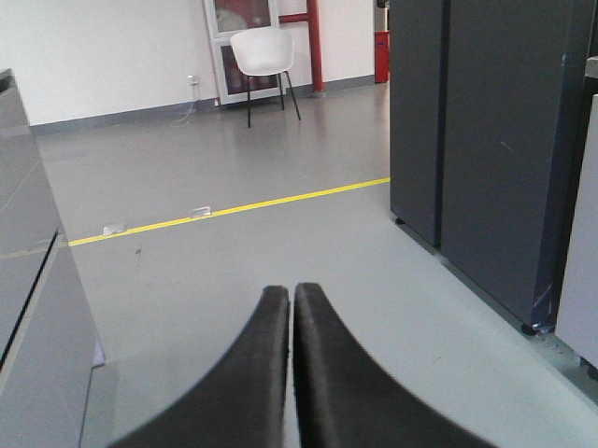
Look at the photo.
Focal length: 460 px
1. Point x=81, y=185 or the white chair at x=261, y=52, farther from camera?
white chair at x=261, y=52
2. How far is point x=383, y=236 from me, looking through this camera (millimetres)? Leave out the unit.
1991
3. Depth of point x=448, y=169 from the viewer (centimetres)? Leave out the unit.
158
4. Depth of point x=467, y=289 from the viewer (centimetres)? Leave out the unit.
159
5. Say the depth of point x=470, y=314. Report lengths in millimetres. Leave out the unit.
1481
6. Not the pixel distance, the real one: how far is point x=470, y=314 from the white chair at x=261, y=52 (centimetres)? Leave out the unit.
304
